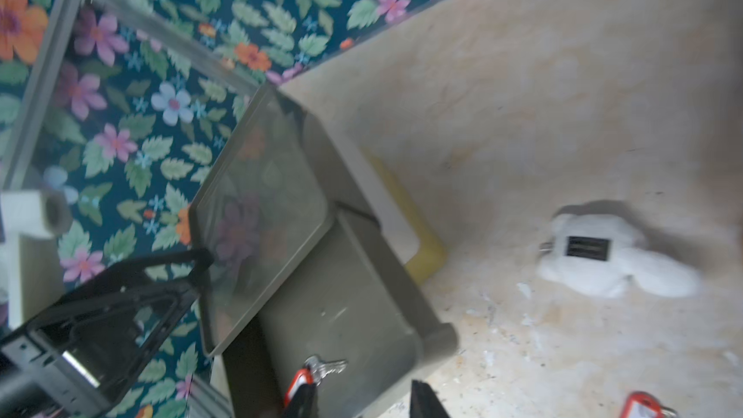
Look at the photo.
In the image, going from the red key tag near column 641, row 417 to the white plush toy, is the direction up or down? up
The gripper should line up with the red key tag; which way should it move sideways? right
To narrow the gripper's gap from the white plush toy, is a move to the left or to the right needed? right
